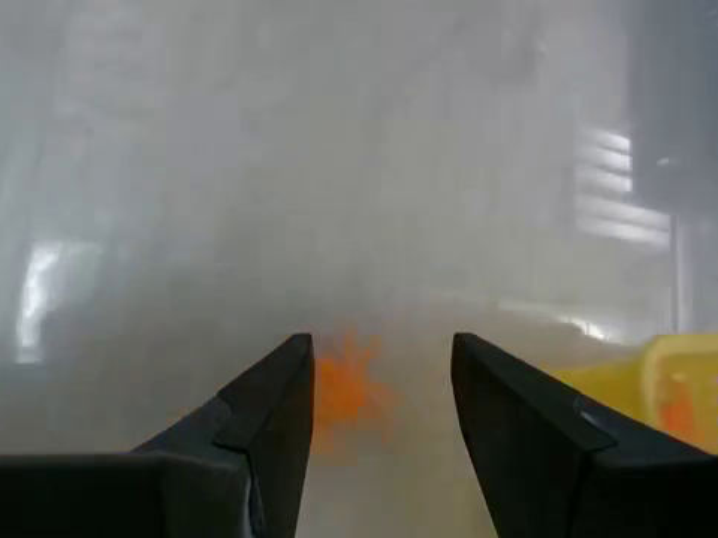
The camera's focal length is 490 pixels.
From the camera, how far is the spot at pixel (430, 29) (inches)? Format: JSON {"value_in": 6.1}
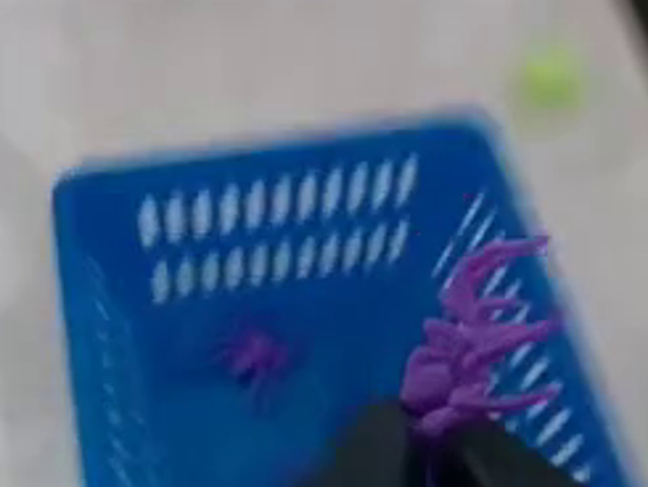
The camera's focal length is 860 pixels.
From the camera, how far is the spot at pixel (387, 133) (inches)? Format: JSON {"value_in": 8.8}
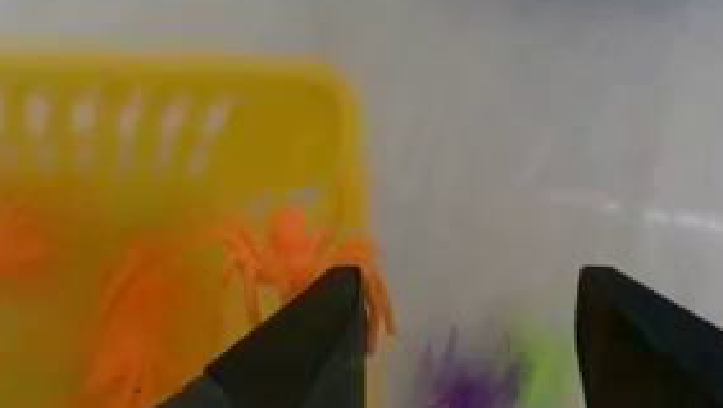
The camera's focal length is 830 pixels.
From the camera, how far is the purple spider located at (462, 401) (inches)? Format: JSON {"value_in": 7.4}
